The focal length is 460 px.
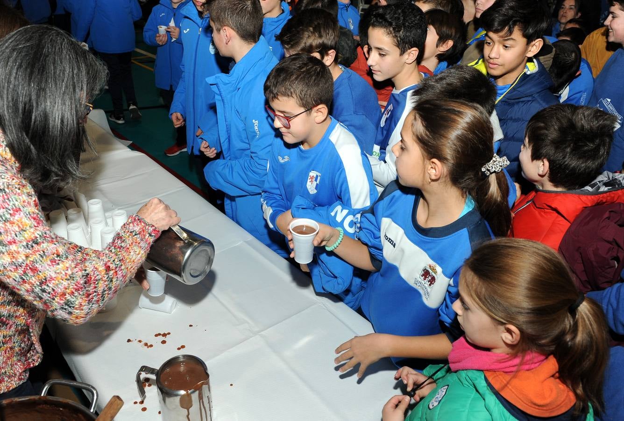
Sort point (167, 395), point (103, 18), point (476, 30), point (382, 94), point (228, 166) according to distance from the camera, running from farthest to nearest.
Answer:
point (103, 18) > point (476, 30) > point (382, 94) > point (228, 166) > point (167, 395)

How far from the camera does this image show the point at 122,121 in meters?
6.05

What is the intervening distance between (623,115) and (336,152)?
7.51 feet

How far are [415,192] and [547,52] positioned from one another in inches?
76.2

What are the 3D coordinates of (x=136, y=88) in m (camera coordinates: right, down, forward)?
(-2.84, -1.97, 7.42)

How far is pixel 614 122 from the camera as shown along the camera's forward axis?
201cm

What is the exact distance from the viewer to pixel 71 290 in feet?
4.10

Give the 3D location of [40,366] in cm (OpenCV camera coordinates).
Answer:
(-121, 69, 204)

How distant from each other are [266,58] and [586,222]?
1.85 m

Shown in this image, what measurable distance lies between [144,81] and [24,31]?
689 centimetres

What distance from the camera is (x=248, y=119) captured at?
2605 millimetres

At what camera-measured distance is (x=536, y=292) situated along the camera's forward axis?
1147mm

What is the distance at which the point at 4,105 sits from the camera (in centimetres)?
125

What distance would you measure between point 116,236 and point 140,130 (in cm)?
490

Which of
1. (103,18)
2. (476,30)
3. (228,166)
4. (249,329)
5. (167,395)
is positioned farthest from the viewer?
(103,18)

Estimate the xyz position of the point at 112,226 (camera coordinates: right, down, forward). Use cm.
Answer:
(-82, 7, 189)

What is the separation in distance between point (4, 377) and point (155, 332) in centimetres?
48

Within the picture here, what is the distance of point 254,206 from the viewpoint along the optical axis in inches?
109

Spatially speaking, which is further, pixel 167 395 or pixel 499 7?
pixel 499 7

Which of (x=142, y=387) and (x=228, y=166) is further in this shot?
(x=228, y=166)

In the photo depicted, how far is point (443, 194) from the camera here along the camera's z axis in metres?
1.56

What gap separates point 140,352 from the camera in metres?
1.66

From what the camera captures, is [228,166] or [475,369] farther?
[228,166]
